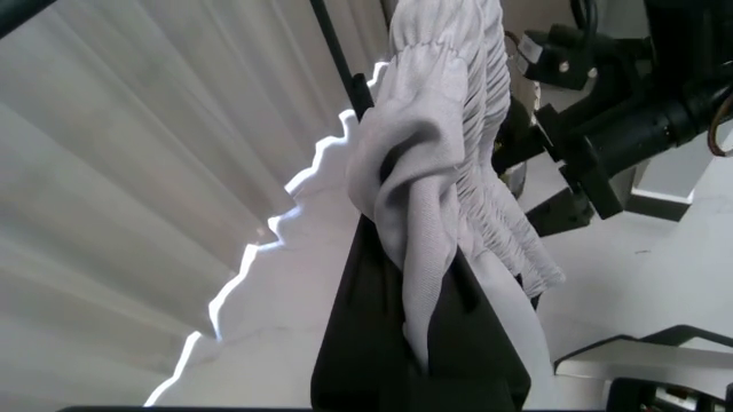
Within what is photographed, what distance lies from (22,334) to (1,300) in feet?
0.352

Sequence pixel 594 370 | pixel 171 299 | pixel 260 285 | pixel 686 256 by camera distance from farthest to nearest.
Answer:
pixel 260 285 → pixel 171 299 → pixel 686 256 → pixel 594 370

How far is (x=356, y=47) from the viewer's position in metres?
1.744

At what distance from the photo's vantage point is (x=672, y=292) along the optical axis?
1.016 m

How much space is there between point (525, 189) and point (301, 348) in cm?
95.8

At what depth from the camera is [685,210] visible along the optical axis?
1.074 m

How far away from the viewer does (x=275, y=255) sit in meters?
1.493

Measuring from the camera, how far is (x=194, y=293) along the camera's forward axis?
1316 mm

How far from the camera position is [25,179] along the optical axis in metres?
0.829

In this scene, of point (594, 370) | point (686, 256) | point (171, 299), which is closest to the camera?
point (594, 370)

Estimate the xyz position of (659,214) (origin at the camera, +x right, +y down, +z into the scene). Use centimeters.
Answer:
(90.0, 2.7, 112.8)

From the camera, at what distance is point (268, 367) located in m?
1.232

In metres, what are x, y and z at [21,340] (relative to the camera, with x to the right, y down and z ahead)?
(-0.836, 0.328, 0.890)

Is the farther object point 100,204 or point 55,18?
point 100,204

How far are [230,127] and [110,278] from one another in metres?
0.577

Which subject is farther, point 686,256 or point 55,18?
point 686,256

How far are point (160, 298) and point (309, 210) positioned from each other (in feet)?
2.110

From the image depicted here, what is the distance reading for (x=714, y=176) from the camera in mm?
1156

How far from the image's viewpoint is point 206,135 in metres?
1.189

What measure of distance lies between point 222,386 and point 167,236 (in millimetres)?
537

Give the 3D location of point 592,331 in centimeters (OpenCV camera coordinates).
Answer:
(63.0, 34.9, 102.0)

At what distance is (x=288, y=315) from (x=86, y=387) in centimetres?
61.2

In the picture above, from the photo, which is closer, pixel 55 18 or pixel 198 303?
pixel 55 18
